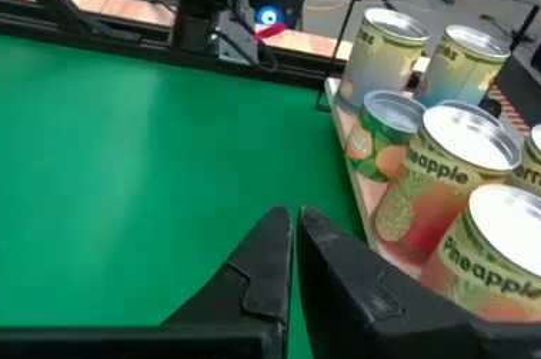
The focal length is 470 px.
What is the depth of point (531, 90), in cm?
277.5
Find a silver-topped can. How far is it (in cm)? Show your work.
Position in the image: (471, 54)
Edges: (432, 57), (489, 87)
Size in pixels = sqrt((489 - 432)^2 + (87 - 57)^2) = 64 px
Physical size ≈ 6.3 cm
Depth = focal length * physical size / size in pixels = 470 * 6.3 / 64 = 46.3 cm
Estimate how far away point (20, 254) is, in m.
0.325
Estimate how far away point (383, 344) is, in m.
0.055
